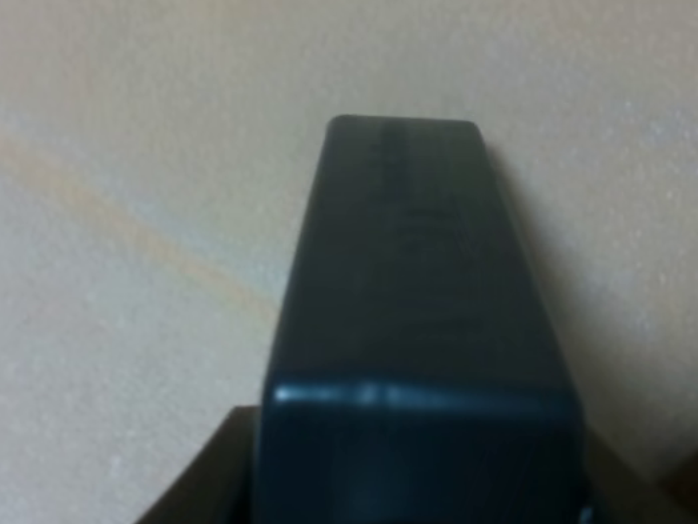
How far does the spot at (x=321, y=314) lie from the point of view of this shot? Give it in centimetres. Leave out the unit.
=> 10
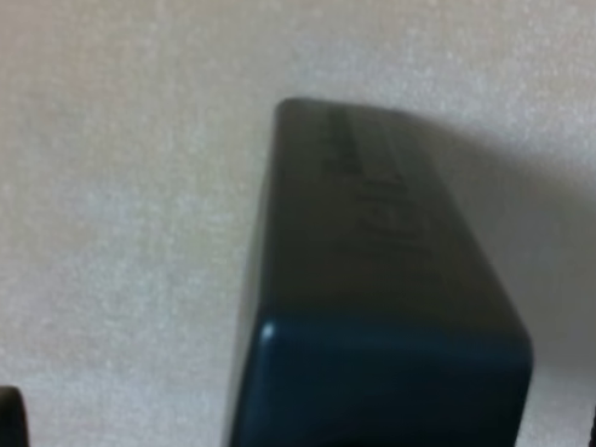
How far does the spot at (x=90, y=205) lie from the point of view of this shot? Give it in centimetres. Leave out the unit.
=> 18
